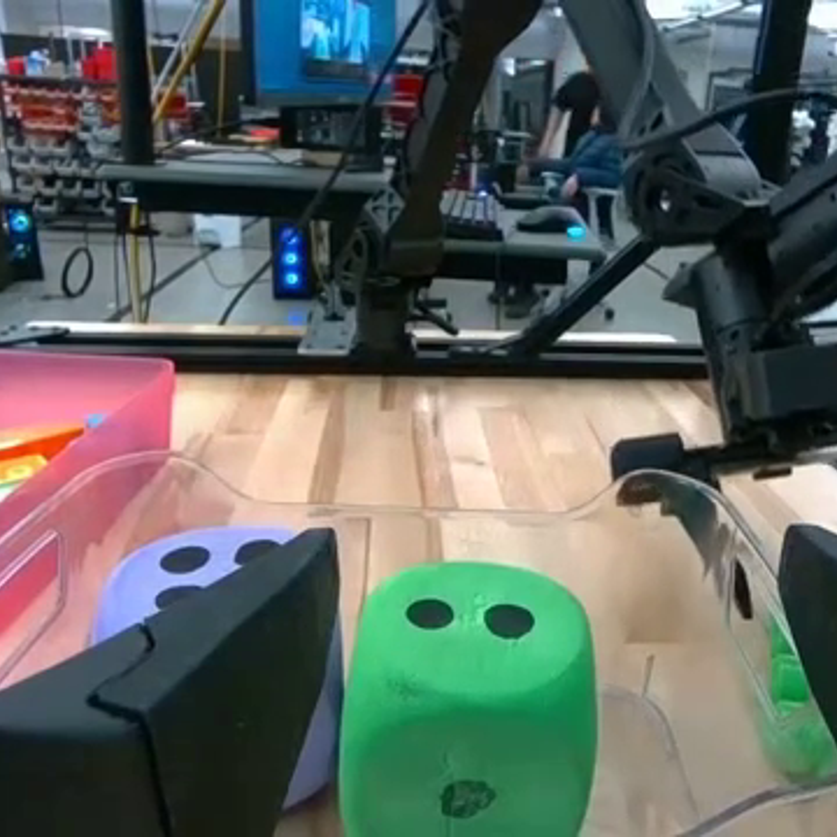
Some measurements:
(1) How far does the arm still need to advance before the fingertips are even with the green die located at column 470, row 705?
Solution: 0.083m.
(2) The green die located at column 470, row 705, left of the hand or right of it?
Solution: Left.
